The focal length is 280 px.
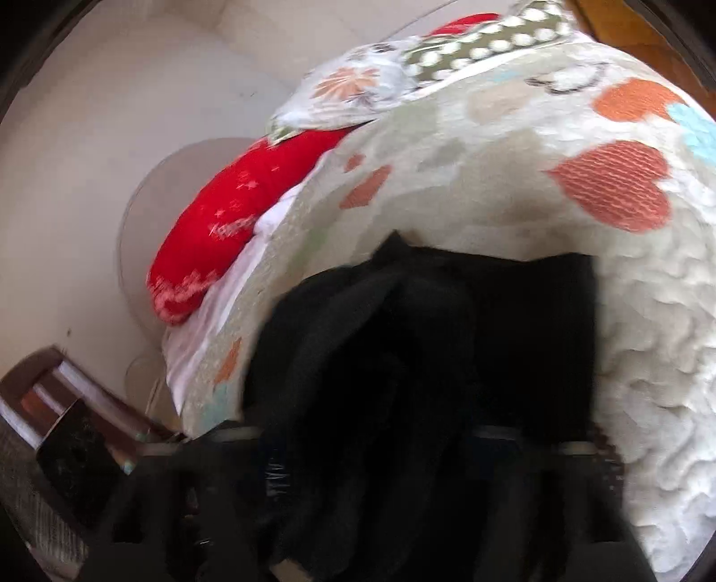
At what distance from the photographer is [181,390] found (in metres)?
0.474

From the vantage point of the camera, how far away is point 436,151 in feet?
0.896

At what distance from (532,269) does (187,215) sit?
931 mm

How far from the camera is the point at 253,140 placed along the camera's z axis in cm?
164.8

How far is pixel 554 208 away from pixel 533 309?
3.04 inches

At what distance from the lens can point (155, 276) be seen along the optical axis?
0.768m

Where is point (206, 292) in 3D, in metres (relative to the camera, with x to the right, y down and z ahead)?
(-0.551, -0.048, 0.859)

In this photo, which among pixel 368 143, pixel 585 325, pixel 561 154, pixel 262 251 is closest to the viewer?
pixel 585 325

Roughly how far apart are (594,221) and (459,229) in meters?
0.098

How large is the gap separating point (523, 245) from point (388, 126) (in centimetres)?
41.7

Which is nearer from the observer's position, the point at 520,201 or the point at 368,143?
the point at 520,201

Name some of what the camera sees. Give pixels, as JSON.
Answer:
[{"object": "pants", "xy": [425, 358]}, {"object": "wooden chair", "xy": [49, 403]}]

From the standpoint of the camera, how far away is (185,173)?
4.348ft

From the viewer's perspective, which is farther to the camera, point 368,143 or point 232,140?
point 232,140

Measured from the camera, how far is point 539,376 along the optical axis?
0.096 meters

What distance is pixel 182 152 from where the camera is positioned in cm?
128.9

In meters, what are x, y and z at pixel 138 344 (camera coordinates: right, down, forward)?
(-1.230, 0.213, 1.128)

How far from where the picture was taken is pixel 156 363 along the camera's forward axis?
1.184 metres
